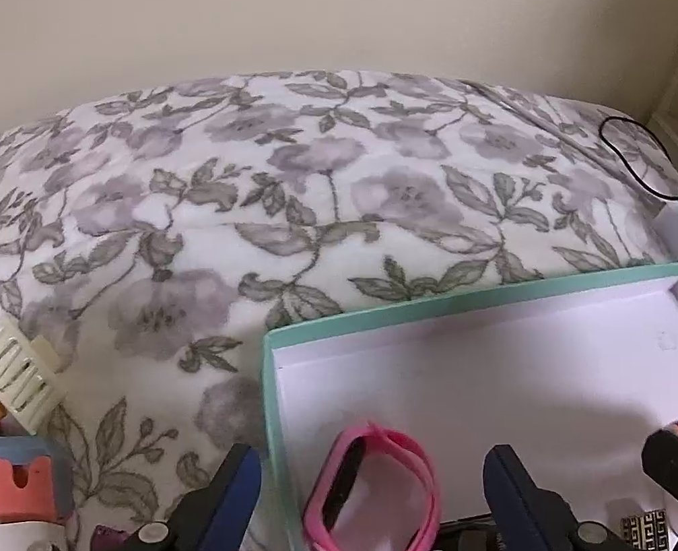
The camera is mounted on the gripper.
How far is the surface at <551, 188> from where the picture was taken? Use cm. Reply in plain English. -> The estimated depth of the surface at <551, 188> from the camera is 28.7 cm.
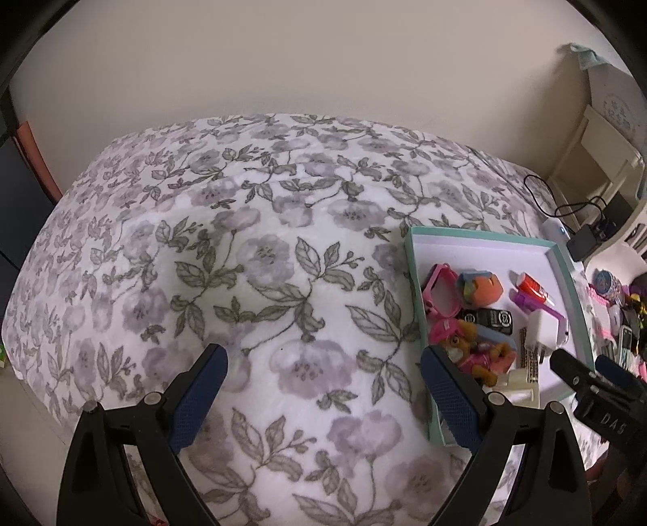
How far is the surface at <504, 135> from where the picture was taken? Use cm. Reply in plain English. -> The estimated depth of the surface at <504, 135> from the camera is 40.8 cm.
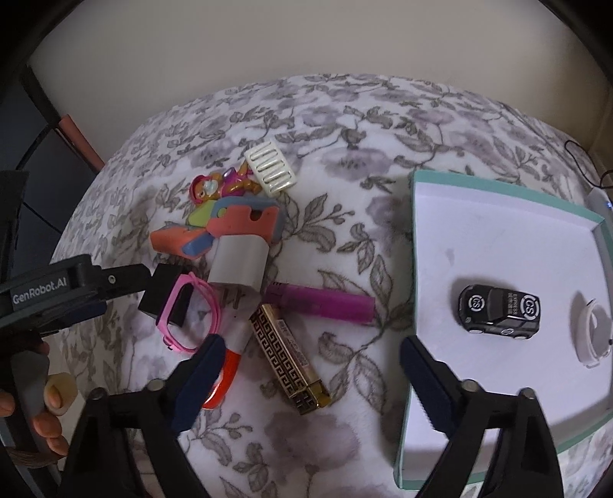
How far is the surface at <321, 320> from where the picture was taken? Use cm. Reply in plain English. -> The estimated depth of the surface at <321, 320> from the camera is 16.9 cm.
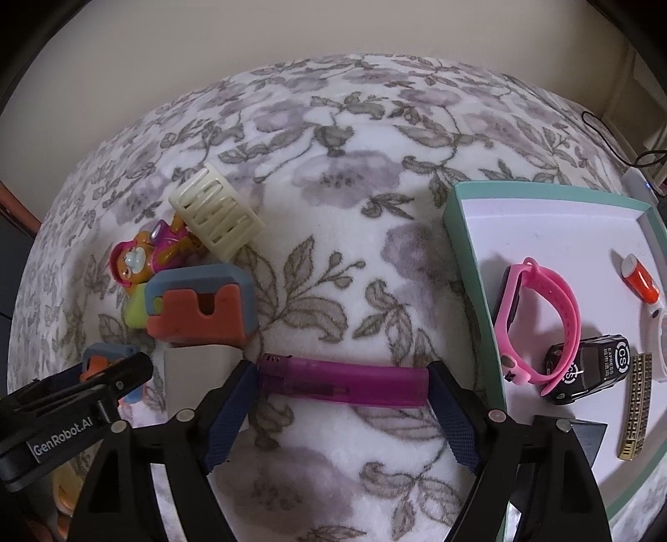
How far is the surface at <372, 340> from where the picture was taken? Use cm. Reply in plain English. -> The estimated depth of the surface at <372, 340> from the camera is 12.5 cm.
